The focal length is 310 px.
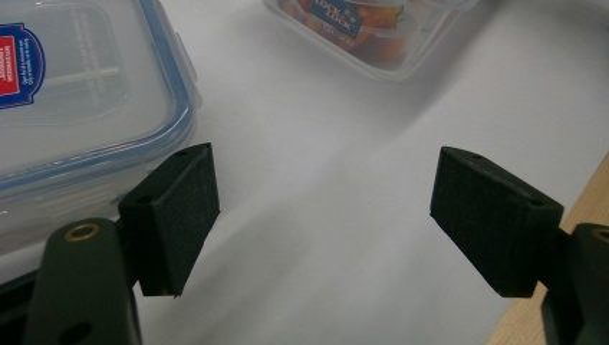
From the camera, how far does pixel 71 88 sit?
3.84 inches

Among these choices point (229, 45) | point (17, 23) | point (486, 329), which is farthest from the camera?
point (229, 45)

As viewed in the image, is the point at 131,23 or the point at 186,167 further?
the point at 131,23

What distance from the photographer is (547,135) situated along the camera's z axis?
20.7cm

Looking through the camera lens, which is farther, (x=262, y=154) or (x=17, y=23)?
(x=262, y=154)

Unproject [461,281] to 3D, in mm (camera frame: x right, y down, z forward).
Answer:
(74, 51, 145)

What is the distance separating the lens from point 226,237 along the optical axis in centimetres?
13.4

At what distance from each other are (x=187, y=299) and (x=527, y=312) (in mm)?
152

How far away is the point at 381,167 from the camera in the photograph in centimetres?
16.8

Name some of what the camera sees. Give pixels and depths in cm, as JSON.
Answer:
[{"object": "small container", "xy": [73, 94], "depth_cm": 9.7}]

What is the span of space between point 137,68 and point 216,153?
5.5 cm

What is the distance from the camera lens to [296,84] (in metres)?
0.185

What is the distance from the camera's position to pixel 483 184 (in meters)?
0.084

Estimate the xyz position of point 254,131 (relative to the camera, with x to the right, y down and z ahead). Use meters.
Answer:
(-0.026, -0.022, 0.163)

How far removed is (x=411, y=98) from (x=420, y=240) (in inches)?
3.70

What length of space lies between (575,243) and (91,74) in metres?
0.142

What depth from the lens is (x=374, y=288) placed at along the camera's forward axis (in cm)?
13.6

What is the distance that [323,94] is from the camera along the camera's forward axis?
185 mm
